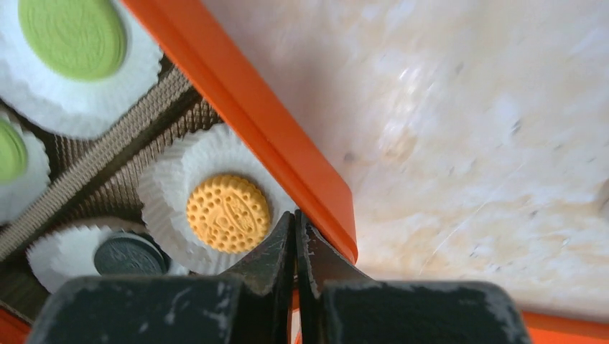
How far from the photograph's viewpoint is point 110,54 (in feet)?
0.492

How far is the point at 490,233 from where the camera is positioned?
184 millimetres

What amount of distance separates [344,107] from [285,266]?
9.6 centimetres

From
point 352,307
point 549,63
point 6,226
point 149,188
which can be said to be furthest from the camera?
point 6,226

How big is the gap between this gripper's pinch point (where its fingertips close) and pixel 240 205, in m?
0.033

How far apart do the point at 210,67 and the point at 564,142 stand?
6.83 inches

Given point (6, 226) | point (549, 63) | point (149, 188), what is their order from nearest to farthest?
point (549, 63), point (149, 188), point (6, 226)

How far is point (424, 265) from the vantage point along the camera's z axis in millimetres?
199

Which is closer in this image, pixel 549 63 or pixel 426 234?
pixel 549 63

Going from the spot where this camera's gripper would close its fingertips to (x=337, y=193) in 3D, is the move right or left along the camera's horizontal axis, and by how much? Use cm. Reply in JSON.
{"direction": "right", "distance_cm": 2.0}

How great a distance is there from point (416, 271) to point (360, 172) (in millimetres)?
82

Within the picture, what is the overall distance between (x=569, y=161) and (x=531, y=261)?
0.224ft

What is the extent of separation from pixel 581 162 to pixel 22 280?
1.186 ft

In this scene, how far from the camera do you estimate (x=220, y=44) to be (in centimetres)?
13.0

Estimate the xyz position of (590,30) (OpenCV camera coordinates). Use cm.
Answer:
(12.4, -6.3, 13.4)

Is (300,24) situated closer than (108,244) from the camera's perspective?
Yes

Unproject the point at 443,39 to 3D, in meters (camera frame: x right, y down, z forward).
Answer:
(0.063, -0.061, 0.140)

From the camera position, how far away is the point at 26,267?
22.0 centimetres

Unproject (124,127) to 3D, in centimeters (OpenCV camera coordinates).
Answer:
(-9.8, -2.5, 16.7)

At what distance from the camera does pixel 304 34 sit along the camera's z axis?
0.474ft

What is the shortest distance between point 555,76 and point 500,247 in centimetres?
10.1

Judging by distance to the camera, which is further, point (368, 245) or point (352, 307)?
point (368, 245)

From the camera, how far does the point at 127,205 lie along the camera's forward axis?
19.4cm

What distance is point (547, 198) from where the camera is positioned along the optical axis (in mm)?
171

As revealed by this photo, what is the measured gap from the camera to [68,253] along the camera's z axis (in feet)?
0.672

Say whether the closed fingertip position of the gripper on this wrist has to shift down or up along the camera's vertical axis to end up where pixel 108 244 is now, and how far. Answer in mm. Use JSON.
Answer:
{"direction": "down", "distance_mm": 23}

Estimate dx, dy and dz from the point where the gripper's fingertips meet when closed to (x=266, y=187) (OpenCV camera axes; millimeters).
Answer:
(-16, -13, 17)
